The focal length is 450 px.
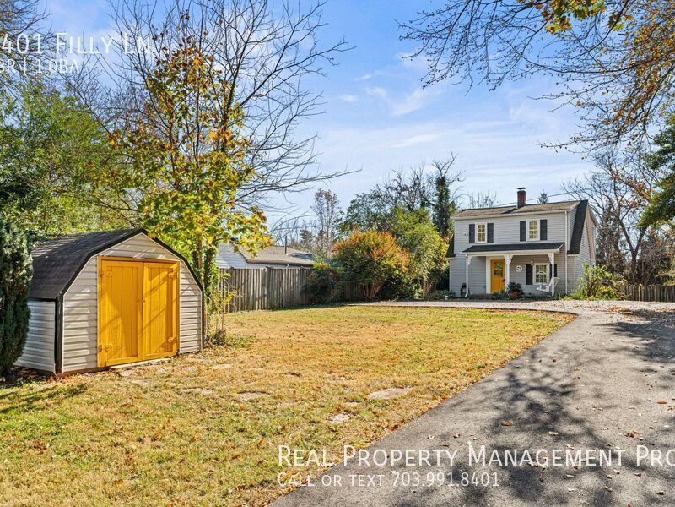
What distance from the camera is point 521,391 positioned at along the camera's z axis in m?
5.67

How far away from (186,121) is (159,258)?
2.81 m

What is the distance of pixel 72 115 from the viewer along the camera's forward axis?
38.2ft

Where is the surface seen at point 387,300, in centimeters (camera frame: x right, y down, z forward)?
(265, 247, 2349)

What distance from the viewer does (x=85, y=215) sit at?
1254cm

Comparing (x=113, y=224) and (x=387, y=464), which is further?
(x=113, y=224)

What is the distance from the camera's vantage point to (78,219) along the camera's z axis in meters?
12.4

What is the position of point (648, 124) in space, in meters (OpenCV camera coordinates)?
(4.41, -1.83, 6.31)

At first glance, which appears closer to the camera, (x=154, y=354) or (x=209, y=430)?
(x=209, y=430)

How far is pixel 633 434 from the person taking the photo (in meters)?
4.13

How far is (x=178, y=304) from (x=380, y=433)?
18.1 feet

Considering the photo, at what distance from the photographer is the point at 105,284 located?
7.39m

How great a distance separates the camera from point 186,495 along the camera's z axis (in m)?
3.28

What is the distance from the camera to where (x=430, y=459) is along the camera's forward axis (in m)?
3.78

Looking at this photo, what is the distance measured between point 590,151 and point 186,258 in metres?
7.69

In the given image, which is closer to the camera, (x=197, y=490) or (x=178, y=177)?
(x=197, y=490)

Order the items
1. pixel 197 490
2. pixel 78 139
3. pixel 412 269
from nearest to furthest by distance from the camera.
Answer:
pixel 197 490 → pixel 78 139 → pixel 412 269

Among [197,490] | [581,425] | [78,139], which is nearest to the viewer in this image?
[197,490]

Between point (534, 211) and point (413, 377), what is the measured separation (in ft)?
72.9

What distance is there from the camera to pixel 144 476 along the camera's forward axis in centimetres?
359

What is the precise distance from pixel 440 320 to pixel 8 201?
38.6 ft

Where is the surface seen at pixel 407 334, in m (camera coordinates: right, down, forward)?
(1.75, 2.00, 11.04)

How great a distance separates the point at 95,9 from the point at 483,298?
22.0 m
